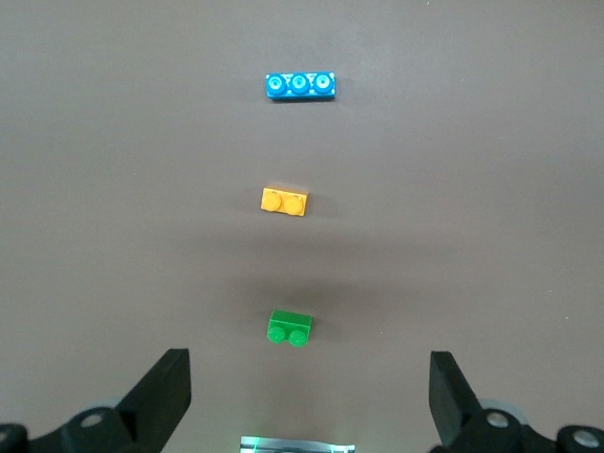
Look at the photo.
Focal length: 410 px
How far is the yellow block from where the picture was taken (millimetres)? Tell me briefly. Roughly 577 mm from the viewpoint.
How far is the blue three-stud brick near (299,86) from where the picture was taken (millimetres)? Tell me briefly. Roughly 548 mm from the viewpoint.
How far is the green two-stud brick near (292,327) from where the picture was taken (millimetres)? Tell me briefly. Roughly 614 mm from the viewpoint.
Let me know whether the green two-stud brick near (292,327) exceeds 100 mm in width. no
